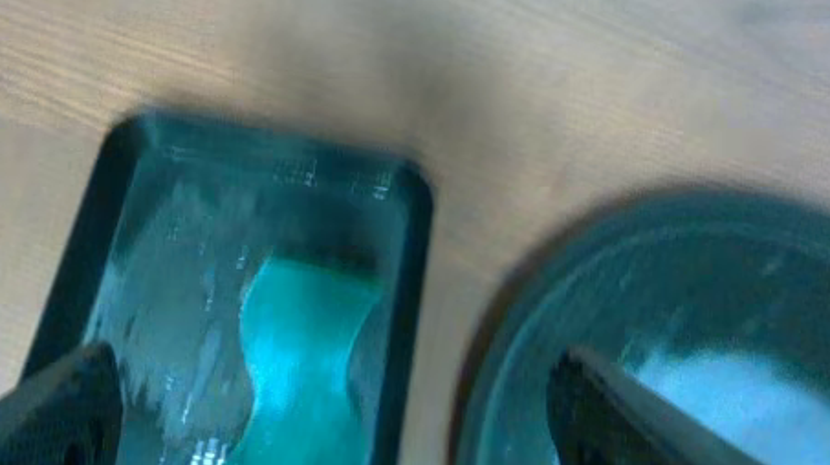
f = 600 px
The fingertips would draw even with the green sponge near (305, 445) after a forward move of 12.9 cm.
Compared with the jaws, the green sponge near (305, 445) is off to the left.
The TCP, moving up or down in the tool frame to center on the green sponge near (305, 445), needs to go 17.9 cm down.
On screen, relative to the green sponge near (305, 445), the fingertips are higher.
